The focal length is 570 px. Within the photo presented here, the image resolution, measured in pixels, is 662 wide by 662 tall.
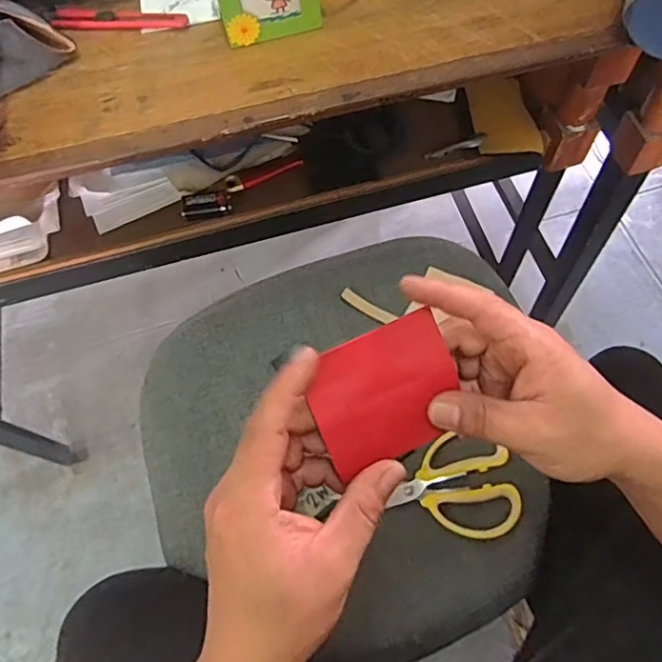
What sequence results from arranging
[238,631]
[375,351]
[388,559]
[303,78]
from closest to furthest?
[238,631] → [375,351] → [303,78] → [388,559]

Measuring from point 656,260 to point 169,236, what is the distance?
1.06 m

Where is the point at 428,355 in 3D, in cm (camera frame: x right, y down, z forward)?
(5.2, 1.0, 30.3)

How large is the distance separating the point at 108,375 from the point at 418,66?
0.96 m

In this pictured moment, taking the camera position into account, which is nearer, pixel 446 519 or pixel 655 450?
pixel 655 450

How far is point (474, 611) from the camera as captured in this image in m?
0.52

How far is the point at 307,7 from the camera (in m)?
0.41

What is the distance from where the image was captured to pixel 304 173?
56.5cm

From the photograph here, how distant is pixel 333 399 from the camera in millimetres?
298

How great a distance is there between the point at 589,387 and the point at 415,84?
0.837 feet

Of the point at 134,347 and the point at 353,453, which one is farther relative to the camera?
the point at 134,347

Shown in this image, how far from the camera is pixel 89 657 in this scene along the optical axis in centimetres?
48.7

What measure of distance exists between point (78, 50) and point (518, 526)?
0.55 metres

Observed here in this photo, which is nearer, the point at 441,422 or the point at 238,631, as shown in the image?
the point at 238,631

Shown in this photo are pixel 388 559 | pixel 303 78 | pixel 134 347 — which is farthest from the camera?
pixel 134 347

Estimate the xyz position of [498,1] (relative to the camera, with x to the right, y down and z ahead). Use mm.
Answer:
(143, -281, 433)

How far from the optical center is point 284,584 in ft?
0.88

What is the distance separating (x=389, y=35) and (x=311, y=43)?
63 mm

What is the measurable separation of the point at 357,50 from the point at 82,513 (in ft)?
3.20

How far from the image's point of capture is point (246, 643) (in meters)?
0.27

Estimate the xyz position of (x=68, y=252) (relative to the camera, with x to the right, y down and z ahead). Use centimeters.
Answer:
(-25.6, -8.2, 57.2)

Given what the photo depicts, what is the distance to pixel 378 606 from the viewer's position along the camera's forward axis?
519mm

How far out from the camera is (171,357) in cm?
61.9
